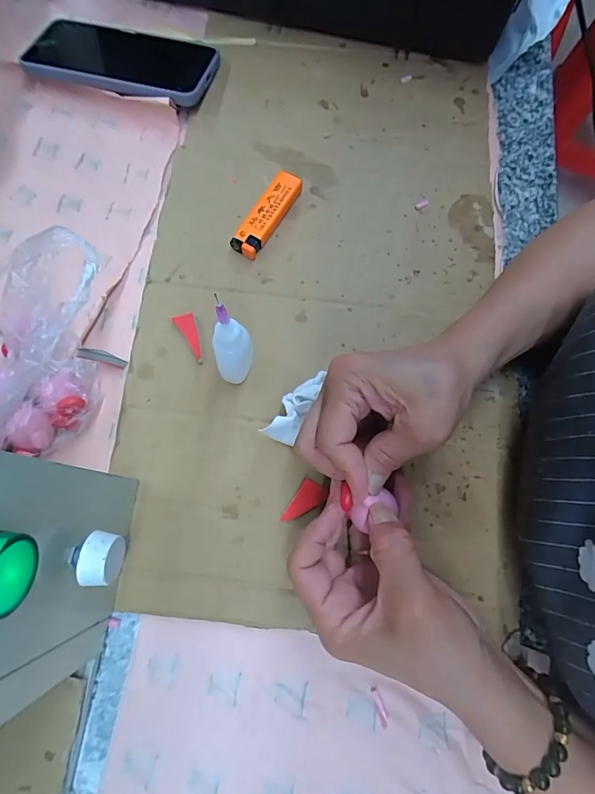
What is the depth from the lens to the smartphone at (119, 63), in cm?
36.6
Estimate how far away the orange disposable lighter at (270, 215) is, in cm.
33.7
